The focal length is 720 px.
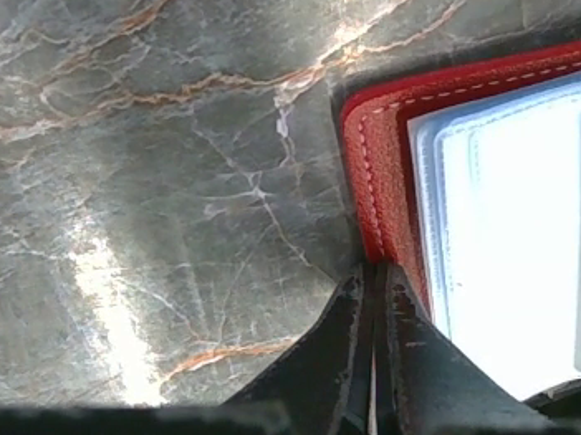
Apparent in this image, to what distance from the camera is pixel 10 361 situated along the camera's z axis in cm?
14.5

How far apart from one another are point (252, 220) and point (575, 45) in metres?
0.07

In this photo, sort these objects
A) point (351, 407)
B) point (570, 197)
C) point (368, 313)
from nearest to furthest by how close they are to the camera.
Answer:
point (351, 407) < point (368, 313) < point (570, 197)

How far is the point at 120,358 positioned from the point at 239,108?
0.06 metres

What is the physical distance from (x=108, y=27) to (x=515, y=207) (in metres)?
0.08

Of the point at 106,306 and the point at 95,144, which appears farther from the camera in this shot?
the point at 106,306

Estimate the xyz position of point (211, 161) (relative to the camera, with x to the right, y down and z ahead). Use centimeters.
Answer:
(-1.3, -1.0, 12.5)

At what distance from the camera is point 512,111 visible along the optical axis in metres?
0.12

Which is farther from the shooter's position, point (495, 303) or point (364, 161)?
point (495, 303)

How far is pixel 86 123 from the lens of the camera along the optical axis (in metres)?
0.12

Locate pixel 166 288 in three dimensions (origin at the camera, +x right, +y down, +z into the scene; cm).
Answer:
(-2.3, 1.3, 14.1)

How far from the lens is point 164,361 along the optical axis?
0.15 metres

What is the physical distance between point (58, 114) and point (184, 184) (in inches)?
0.93

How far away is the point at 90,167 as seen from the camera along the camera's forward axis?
0.12 metres

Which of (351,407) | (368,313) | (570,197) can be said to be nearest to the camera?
(351,407)

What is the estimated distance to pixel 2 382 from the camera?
0.15m

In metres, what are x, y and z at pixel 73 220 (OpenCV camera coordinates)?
(-0.036, 0.000, 0.127)

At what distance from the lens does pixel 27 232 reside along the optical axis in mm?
127

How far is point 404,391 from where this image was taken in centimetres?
8.4

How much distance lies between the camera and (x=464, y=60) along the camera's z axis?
0.12 meters

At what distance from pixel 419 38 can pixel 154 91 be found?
4.4cm

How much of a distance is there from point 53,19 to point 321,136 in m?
0.05

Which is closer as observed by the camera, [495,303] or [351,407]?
[351,407]
